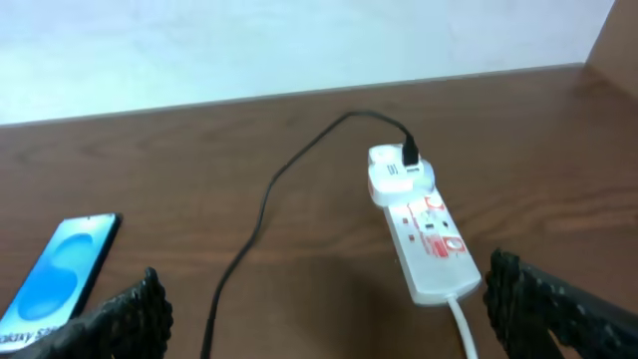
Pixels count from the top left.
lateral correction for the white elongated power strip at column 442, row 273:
right
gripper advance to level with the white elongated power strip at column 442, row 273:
0.163 meters
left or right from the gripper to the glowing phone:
left
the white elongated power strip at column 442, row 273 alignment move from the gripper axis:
right by 0.115 meters / down by 0.133 meters
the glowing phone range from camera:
0.327 meters
